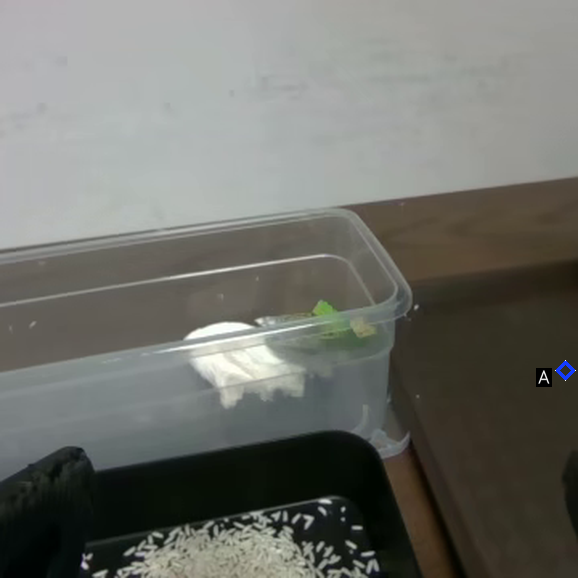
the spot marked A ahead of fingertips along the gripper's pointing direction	8.9 inches.
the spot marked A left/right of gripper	Right.
